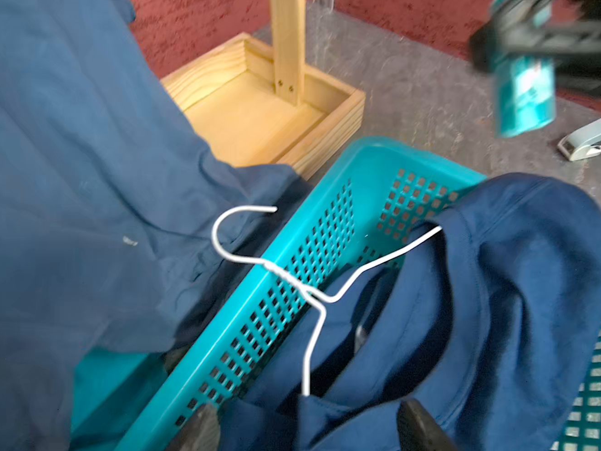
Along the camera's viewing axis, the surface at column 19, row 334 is 11.6 cm out.
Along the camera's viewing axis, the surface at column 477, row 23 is 56.8 cm out.
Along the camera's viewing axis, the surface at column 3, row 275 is 11.4 cm out.
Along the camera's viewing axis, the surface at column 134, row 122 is 28.1 cm out.
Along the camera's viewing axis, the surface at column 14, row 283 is 11.7 cm out.
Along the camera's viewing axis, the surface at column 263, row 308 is 22.8 cm out.
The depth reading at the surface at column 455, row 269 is 24.1 cm.
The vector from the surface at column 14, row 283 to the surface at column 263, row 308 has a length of 14.2 cm.
